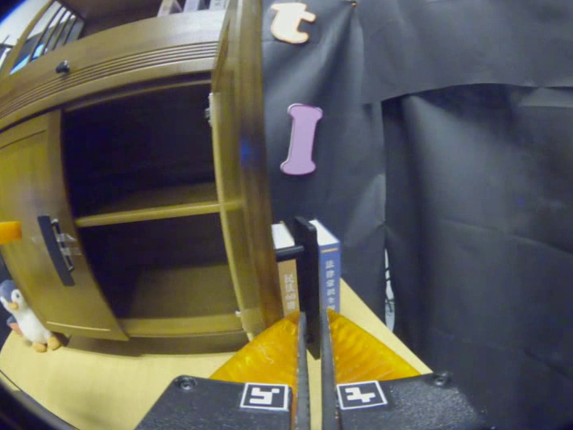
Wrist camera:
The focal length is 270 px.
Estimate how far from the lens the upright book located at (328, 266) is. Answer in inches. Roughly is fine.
About 7 in from the camera.
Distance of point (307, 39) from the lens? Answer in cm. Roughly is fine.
About 39 cm from the camera.
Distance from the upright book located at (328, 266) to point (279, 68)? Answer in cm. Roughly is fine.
Around 41 cm.
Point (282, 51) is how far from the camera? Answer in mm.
Around 387 mm.
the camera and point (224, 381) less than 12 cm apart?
yes
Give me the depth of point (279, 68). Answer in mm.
Its depth is about 397 mm.
